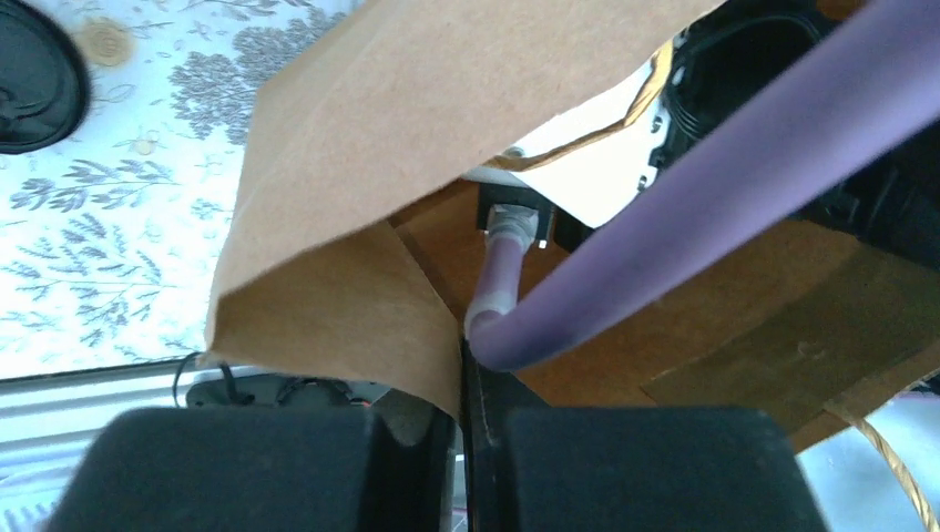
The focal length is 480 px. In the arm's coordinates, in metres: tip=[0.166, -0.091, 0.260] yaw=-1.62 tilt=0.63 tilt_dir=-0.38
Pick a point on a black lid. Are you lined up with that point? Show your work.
Black lid: at (43, 77)
Where the gripper would land if lowered straight down: (397, 209)
Gap right in the picture: about -0.217 m
Gap up in the picture: about 0.094 m
Picture right, in the arm's axes = (cos(yaw), sin(yaw)) = (cos(-1.62), sin(-1.62)) = (-0.049, -0.999)
Picture up, in the arm's axes = (-sin(yaw), cos(yaw)) = (0.999, -0.049)
Move = gap right * picture right + gap up * picture up = -0.217 * (-0.049, -0.999) + 0.094 * (0.999, -0.049) = (0.105, 0.212) m
New position = tip + move = (0.166, -0.091) + (0.105, 0.212) = (0.271, 0.121) m
Length of the move = sqrt(0.105^2 + 0.212^2) = 0.237 m
Lined up (within 0.02 m)? 0.237 >= 0.02, so no
